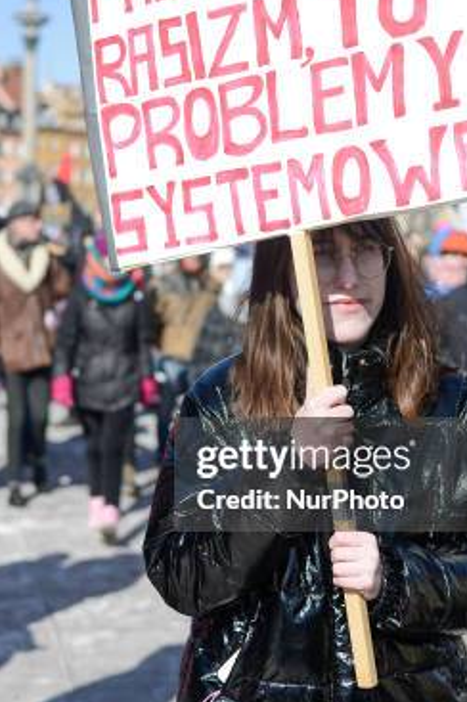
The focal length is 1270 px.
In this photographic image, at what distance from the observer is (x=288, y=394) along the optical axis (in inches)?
92.1

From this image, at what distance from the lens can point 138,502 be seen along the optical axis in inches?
351

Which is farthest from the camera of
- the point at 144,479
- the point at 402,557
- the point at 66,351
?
the point at 144,479

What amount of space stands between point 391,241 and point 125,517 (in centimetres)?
616

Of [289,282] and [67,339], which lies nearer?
[289,282]

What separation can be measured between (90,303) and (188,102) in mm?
5817

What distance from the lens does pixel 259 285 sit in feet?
8.14

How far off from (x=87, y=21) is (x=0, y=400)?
1122 cm

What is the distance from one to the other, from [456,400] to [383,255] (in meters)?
0.31

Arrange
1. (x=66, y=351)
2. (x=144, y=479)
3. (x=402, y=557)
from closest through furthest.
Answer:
(x=402, y=557)
(x=66, y=351)
(x=144, y=479)

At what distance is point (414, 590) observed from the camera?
2174mm

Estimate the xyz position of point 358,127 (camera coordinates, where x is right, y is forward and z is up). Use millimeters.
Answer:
(229, 2298, 409)

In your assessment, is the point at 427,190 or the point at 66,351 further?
the point at 66,351

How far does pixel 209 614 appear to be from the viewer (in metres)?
2.32

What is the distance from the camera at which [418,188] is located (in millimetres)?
2246

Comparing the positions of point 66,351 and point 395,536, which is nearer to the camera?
point 395,536

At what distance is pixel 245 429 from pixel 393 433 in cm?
27

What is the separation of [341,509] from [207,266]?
321 inches

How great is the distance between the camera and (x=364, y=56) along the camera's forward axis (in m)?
2.28

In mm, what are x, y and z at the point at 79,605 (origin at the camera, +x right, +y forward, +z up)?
(-766, 6426, -1264)

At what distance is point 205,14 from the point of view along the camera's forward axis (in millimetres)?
2422

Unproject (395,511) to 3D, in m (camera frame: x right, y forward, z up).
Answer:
(0.29, 2.28, -0.29)

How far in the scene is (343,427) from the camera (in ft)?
7.10
